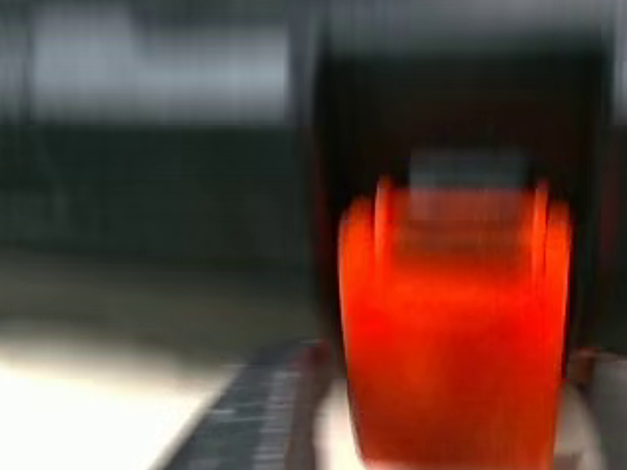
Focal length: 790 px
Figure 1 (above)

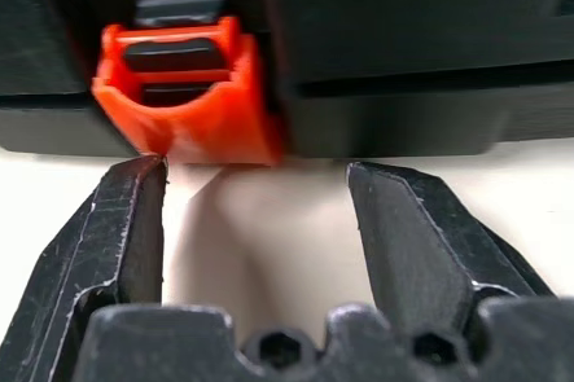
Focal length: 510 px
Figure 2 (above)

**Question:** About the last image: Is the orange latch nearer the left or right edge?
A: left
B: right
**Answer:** A

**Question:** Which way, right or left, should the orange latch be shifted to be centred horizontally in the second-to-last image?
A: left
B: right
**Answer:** A

